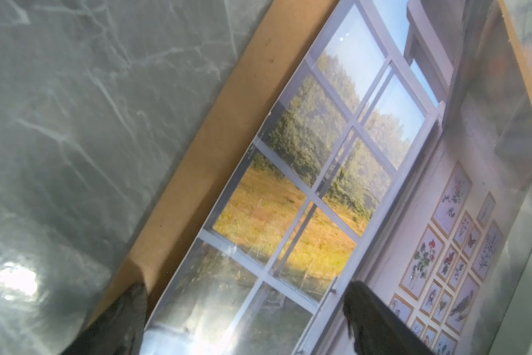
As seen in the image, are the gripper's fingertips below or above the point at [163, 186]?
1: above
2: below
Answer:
2
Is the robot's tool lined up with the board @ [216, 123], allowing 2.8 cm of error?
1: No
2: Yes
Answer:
1
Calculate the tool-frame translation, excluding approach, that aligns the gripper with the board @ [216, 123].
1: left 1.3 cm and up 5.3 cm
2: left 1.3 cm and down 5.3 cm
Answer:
1
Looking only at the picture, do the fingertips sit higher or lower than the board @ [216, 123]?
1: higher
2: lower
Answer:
2
